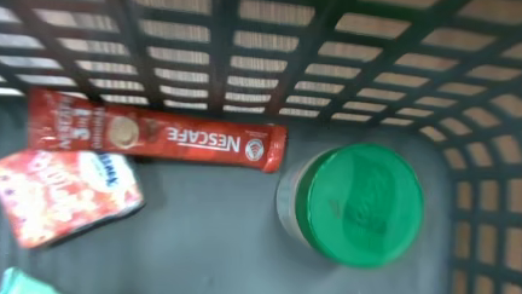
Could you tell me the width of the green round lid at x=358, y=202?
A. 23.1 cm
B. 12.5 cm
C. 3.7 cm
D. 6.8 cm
D
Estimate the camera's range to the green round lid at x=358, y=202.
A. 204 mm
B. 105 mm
A
